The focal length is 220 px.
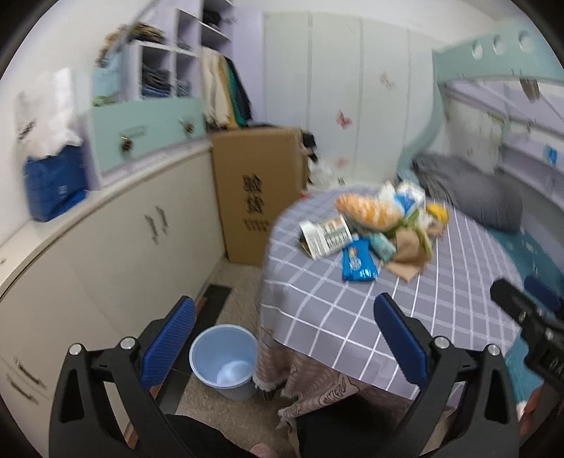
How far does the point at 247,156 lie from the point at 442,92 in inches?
65.10

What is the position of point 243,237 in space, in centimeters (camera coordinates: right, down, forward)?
(-24.8, 1.1, 131.0)

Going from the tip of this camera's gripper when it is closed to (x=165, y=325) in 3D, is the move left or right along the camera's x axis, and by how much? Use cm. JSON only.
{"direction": "left", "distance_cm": 5.2}

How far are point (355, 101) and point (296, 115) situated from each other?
47.9 centimetres

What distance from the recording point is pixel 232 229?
1.292m

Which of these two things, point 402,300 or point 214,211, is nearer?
point 402,300

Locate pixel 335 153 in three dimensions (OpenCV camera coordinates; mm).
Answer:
(407, -663, 1623)

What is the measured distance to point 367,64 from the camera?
118.0cm

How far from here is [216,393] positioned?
0.693 meters

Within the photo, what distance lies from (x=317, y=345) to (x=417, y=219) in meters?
0.295

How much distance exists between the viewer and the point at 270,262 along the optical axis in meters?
0.339

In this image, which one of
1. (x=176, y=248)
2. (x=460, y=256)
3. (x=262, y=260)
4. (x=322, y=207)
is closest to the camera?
(x=460, y=256)

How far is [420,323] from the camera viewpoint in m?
0.077

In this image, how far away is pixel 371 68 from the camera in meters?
1.194

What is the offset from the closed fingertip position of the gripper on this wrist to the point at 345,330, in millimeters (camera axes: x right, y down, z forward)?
(70, 73, 93)

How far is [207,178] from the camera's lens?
1.076 meters

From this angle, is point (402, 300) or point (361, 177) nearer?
point (402, 300)

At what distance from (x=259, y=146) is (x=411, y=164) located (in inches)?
49.83

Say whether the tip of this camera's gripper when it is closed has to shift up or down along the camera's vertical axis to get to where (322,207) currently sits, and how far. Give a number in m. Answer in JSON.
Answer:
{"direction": "up", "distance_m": 0.101}

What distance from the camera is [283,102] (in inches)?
57.60

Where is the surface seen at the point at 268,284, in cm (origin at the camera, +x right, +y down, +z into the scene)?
(-2.5, 7.4, 32.2)

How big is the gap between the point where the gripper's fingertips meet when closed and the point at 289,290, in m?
0.155

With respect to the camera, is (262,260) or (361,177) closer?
(262,260)

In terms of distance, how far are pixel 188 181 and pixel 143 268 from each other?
1.489 feet

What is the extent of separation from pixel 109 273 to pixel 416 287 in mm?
780

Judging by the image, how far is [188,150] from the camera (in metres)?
0.987

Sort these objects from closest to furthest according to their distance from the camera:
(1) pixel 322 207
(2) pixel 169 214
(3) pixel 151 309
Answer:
(1) pixel 322 207 → (3) pixel 151 309 → (2) pixel 169 214
